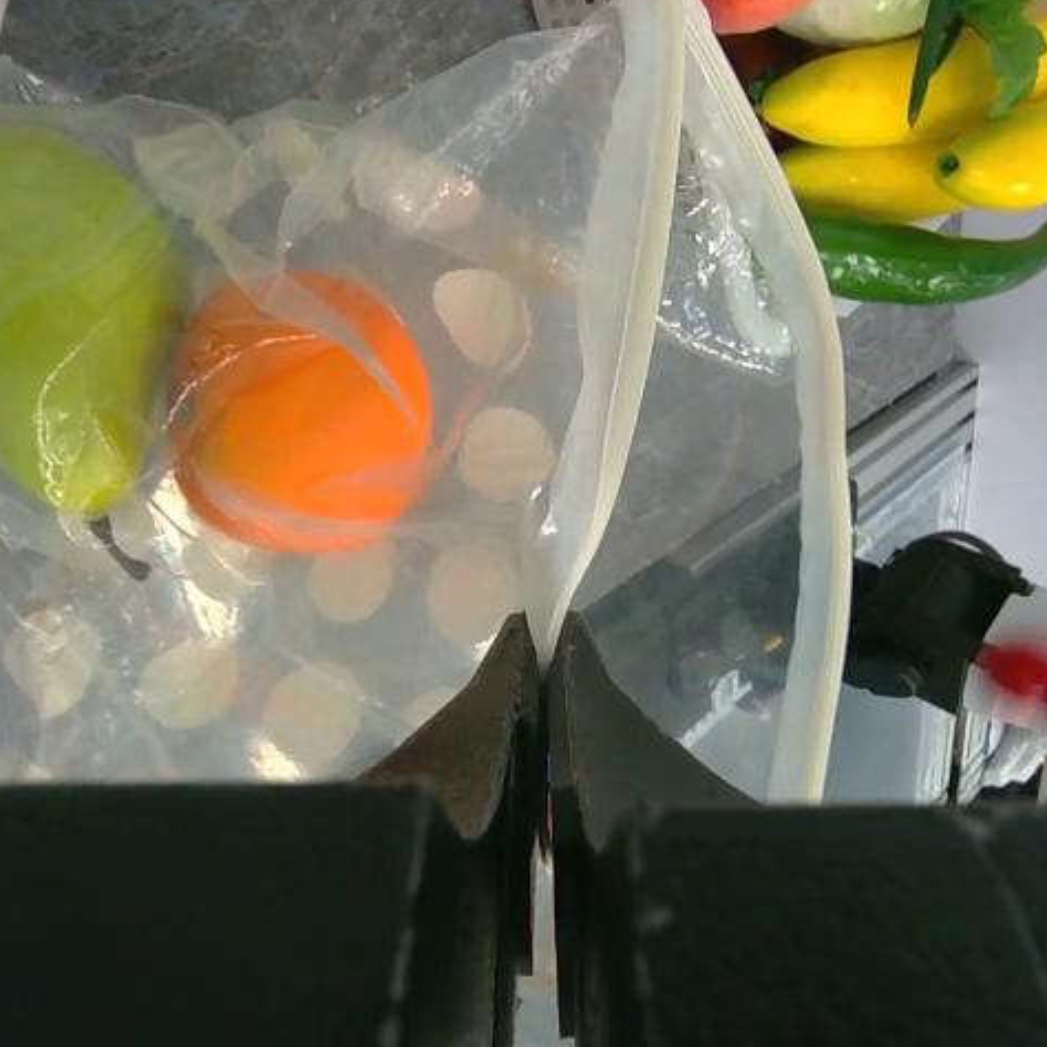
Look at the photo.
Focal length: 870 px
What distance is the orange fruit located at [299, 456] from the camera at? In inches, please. around 8.3in
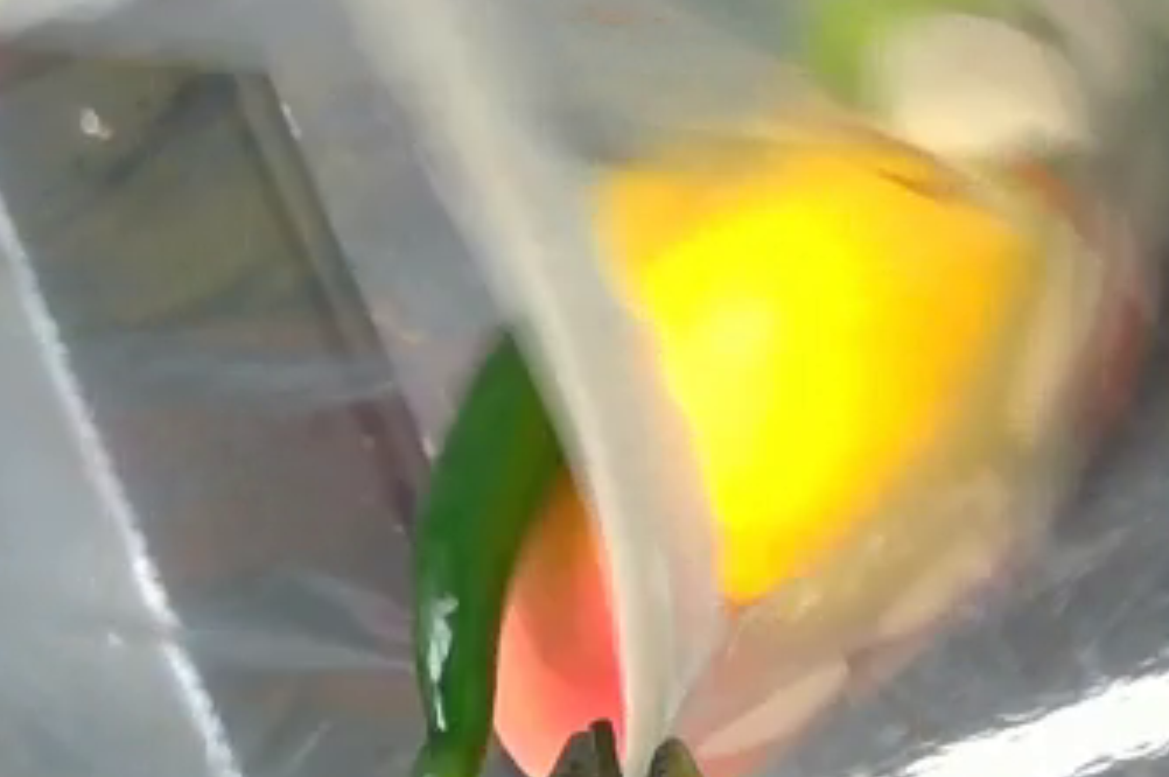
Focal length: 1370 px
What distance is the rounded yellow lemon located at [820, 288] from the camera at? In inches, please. around 8.6in
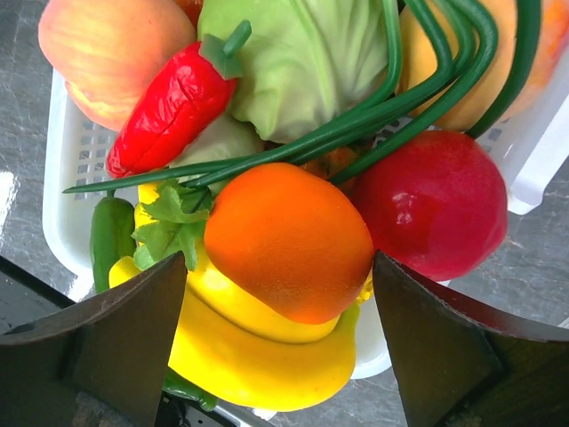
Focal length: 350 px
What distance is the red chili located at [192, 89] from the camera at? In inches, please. around 5.6in
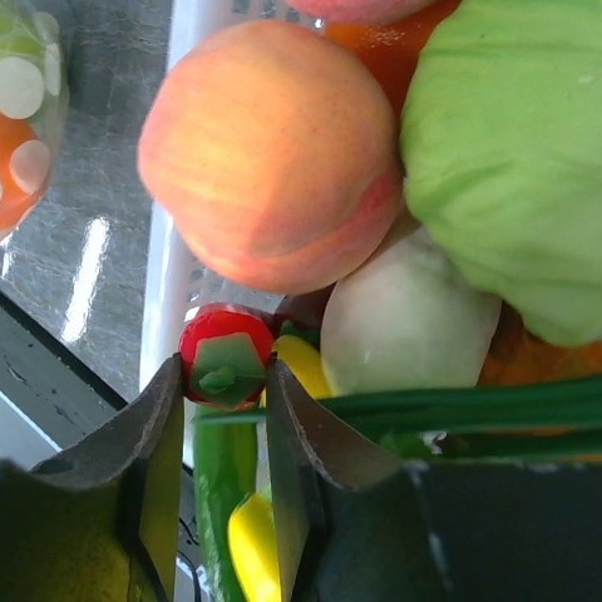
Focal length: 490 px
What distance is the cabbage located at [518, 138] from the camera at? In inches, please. around 3.7in
